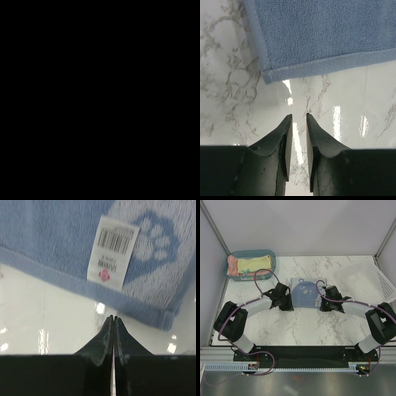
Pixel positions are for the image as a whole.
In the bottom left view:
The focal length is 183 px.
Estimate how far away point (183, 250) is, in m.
0.125
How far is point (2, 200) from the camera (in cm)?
15.9
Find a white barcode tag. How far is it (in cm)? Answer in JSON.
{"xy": [111, 253], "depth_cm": 13.7}
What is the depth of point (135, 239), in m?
0.132
